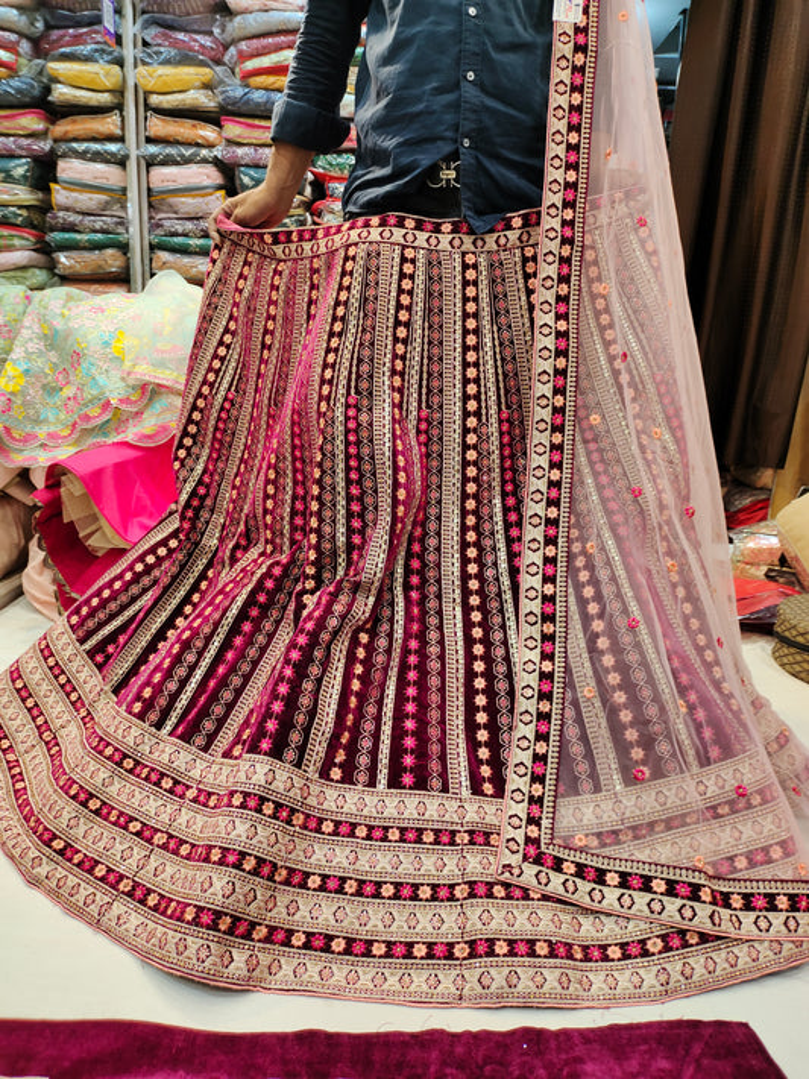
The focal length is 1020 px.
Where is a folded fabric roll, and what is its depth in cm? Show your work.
Position in the image: (257, 25)
Endpoints: (214, 31), (302, 17)
Size in pixels = √((302 - 214)² + (31 - 17)²) = 89 px
Real size ≈ 29.0 cm
Distance from the camera = focal length · real size / size in pixels = 1020 · 29.0 / 89 = 332.4 cm
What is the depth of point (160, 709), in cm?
180.6
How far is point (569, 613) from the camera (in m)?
1.678
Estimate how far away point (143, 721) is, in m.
1.802
